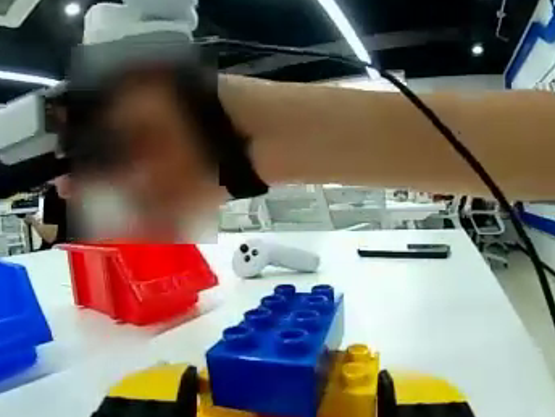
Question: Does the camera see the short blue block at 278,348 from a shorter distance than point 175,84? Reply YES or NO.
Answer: YES

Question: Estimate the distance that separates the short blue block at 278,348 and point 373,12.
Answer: About 3.832 metres

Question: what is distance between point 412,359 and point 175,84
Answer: About 0.230 metres

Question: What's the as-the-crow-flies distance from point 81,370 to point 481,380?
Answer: About 0.277 metres

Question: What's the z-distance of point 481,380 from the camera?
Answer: About 0.164 metres

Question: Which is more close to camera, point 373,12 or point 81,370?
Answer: Point 81,370

